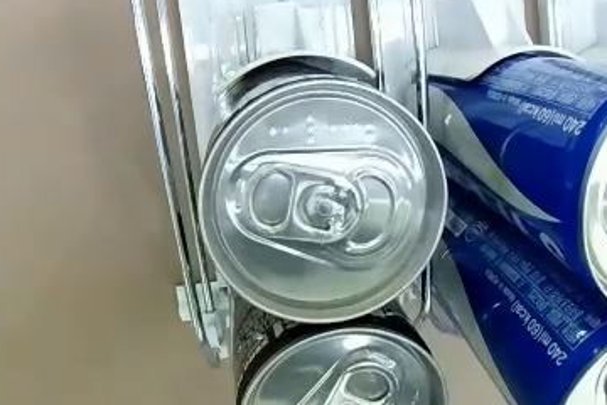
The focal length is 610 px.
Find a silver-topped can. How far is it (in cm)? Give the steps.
Position in the image: (322, 178)
Edges: (207, 162), (442, 221)
Span in the image = sqrt((442 - 207)^2 + (221 - 162)^2) = 242 px
Real span: about 5.1 cm
Depth = focal length * real span / span in the image = 610 * 5.1 / 242 = 12.9 cm
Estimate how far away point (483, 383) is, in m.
0.29
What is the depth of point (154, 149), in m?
0.24
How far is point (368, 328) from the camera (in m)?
0.14
